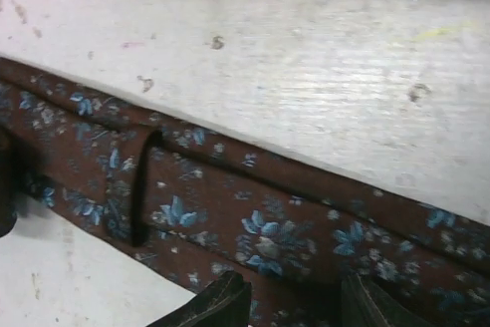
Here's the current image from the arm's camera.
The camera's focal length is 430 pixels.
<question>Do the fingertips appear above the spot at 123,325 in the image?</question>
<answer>yes</answer>
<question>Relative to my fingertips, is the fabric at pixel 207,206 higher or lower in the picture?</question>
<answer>higher</answer>
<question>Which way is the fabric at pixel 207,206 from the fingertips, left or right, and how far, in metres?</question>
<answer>left 0.032 metres</answer>
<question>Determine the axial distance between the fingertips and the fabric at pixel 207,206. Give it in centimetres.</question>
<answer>2.8 centimetres</answer>
